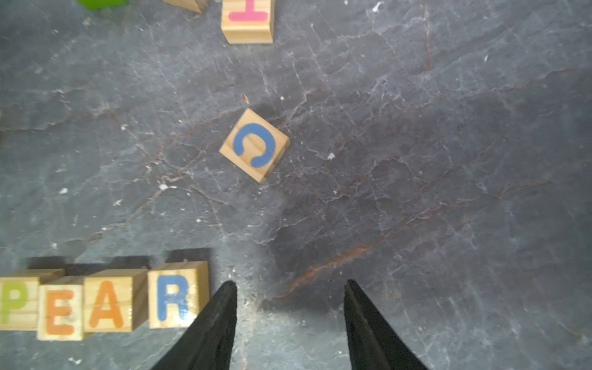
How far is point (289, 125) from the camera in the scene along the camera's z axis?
0.135 meters

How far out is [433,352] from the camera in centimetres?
12.0

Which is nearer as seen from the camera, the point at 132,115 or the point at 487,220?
the point at 487,220

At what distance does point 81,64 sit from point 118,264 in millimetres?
136

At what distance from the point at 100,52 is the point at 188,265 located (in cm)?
15.5

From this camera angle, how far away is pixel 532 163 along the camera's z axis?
0.122 m

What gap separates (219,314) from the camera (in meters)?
0.072

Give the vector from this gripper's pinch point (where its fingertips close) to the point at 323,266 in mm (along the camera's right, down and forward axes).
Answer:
(19, 0, 32)

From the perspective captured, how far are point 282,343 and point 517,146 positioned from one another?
17.9 centimetres

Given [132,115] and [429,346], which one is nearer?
[429,346]

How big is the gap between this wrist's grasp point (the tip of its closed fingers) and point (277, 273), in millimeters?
35

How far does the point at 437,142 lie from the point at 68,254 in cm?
25.1

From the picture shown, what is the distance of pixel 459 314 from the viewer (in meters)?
0.120

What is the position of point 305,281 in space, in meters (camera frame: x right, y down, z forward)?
(0.009, 0.059, 0.128)

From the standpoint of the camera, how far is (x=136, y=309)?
4.89 inches

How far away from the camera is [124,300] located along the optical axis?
0.122 meters

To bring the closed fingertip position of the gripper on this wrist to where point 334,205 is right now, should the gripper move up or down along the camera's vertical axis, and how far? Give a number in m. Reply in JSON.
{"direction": "up", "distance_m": 0.035}

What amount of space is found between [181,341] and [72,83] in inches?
7.39

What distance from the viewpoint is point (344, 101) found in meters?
0.133

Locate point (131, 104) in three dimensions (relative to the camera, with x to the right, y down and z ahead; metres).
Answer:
(-0.111, -0.049, 0.144)

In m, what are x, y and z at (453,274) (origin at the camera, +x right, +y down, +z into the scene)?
(0.095, 0.052, 0.121)

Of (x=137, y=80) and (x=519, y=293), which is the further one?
(x=137, y=80)

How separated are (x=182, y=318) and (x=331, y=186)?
11.4 cm

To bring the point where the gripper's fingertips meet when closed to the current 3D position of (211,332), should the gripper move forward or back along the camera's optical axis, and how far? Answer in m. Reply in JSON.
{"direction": "back", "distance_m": 0.030}

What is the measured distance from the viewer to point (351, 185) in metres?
0.129
